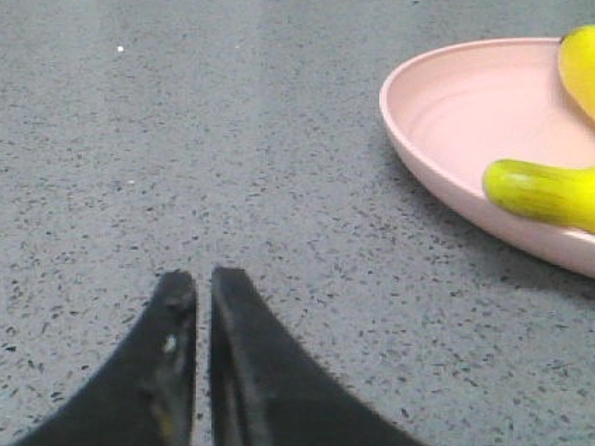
Which half of a non-mirrored copy of this photo contains the part of the plate near (471, 105), right or left?
=> right
To turn away from the plate near (471, 105), should the wrist camera pan left or right?
=> left
